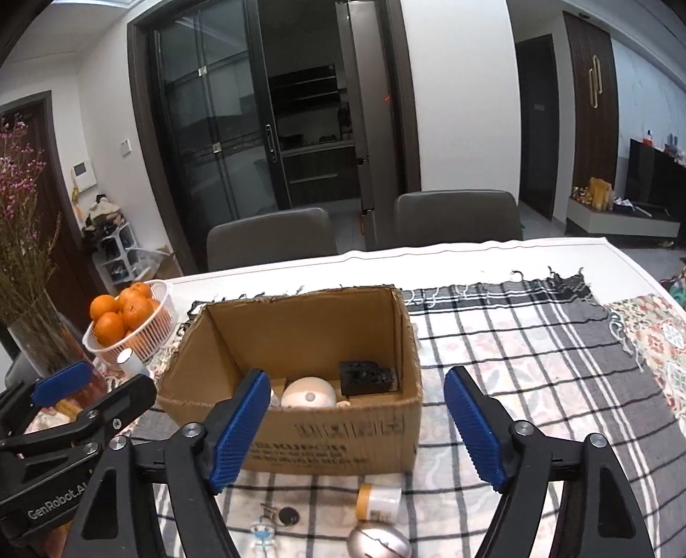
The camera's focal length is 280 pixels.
1. Work out how far point [519, 287] is from the camera's viewpoint.
(1) 160.4 cm (2) 87.9 cm (3) 26.4 cm (4) 48.2 cm
(4)
2. What's the depth to point [327, 183]?
(1) 328.8 cm (2) 503.6 cm
(1)
3. Checking: how far is point [584, 423] from my camera right now?
(1) 35.6 cm (2) 22.6 cm (3) 88.1 cm (4) 56.0 cm
(2)
4. In the actual world, point [584, 423] is how far from point [327, 183]?
(1) 669.2 cm (2) 337.7 cm
(2)
5. distance from camera to point [429, 86]?
(1) 219.0 cm (2) 55.3 cm (3) 27.8 cm (4) 110.0 cm
(4)
6. What is the depth value of point [290, 124]?
(1) 318.5 cm (2) 525.3 cm (3) 866.5 cm
(1)
7. How do point [140, 274] and point [273, 525] compare, which is closer to the camera?
(1) point [140, 274] (2) point [273, 525]
(2)
8. How far does point [519, 287] sit from point [290, 124]?
(1) 350.1 cm (2) 586.2 cm (3) 981.6 cm
(1)
